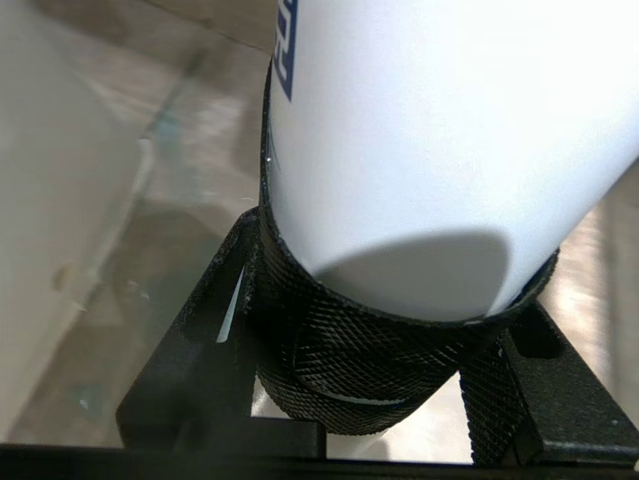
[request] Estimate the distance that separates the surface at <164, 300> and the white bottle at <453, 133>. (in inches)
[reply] Around 11.7 in.
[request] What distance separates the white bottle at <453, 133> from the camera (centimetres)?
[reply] Around 4.8 cm.
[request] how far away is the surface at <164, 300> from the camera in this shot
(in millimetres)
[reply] Around 310 mm.
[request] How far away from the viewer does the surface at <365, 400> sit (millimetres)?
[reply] Around 92 mm.
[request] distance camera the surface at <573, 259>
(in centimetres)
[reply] Around 29.3 cm.
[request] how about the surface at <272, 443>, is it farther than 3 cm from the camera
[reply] Yes.
